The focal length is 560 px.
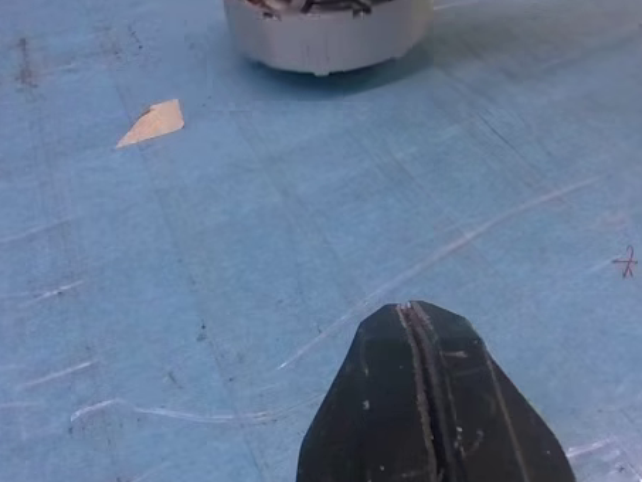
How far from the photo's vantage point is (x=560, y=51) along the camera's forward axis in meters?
0.245

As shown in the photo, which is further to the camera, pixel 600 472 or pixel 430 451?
pixel 600 472

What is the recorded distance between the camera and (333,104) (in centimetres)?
23.7

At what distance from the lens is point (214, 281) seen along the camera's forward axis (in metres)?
0.175

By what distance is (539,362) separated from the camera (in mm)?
141

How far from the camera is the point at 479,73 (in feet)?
0.790

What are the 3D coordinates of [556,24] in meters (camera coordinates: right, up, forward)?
(0.110, 0.101, 0.263)

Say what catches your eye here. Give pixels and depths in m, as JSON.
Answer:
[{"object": "lidded motor housing", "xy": [326, 7], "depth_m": 0.227}]

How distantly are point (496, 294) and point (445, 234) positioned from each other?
2.8 cm

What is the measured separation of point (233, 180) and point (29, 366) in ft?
0.299

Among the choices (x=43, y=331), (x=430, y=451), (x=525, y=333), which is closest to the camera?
(x=430, y=451)

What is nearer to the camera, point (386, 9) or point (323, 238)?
point (323, 238)

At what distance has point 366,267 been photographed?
0.562 ft

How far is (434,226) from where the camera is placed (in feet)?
0.591

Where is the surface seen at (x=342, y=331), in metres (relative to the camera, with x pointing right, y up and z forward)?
(0.006, -0.025, 0.156)

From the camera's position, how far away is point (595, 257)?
0.534ft

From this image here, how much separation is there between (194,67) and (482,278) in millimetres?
180

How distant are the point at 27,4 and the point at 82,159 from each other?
0.604ft
